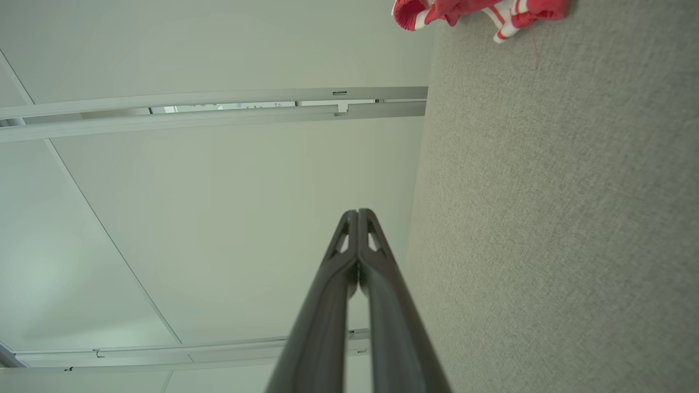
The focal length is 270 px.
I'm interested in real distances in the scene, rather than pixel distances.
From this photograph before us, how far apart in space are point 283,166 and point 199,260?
0.445 m

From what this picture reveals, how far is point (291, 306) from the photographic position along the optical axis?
104.2 cm

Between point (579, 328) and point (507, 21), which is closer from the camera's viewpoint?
point (579, 328)

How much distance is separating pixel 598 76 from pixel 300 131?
625 millimetres

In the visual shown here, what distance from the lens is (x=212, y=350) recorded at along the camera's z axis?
110.3 centimetres

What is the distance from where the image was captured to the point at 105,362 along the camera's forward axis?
1094 mm

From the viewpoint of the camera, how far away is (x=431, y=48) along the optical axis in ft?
2.028

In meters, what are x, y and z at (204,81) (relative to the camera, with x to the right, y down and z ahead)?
(-0.331, -0.261, 0.606)

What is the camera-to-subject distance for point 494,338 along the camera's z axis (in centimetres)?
23.6

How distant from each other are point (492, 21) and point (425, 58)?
458 mm

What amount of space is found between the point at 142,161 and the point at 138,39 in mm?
289

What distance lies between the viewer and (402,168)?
776 millimetres

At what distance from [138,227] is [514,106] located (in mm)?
961

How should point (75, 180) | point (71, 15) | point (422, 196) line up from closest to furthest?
1. point (422, 196)
2. point (71, 15)
3. point (75, 180)

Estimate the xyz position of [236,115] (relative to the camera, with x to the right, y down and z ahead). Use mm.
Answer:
(-273, -191, 643)

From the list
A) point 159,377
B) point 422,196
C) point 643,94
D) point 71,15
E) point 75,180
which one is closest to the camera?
point 643,94

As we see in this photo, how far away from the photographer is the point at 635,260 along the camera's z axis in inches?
4.78

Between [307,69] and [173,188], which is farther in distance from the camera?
[173,188]

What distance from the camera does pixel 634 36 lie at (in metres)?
0.113

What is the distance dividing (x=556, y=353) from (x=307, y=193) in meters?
0.678

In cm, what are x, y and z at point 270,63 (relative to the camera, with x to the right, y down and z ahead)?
(-18.1, -30.1, 61.0)

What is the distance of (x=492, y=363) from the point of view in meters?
0.241

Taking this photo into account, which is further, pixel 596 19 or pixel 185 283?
pixel 185 283
